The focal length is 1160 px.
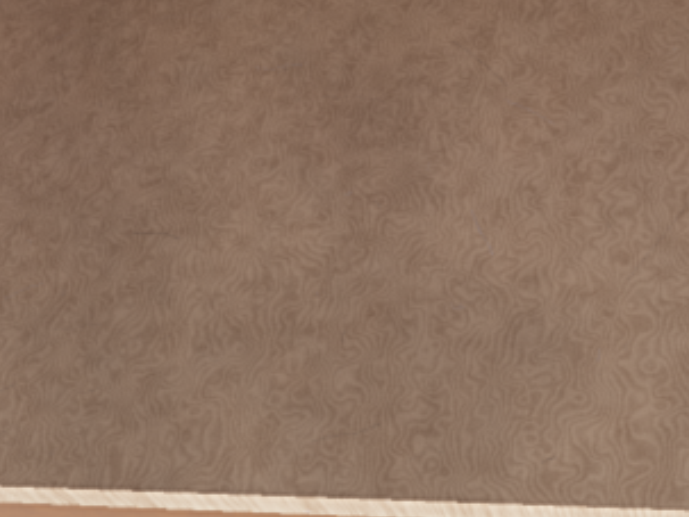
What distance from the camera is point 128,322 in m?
0.575

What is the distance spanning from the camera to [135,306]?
0.579 meters

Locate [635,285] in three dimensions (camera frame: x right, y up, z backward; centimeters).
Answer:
(12.6, -1.2, -50.5)

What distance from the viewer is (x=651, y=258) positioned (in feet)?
1.673

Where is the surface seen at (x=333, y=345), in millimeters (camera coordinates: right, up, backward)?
(-5, -39, -534)

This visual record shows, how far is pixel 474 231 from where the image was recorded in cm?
54.5

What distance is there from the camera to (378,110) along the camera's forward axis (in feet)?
1.975

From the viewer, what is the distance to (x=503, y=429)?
1.601ft

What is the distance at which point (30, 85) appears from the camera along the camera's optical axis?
2.273ft

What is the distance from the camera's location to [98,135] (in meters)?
0.652

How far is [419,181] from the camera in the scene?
1.869 ft
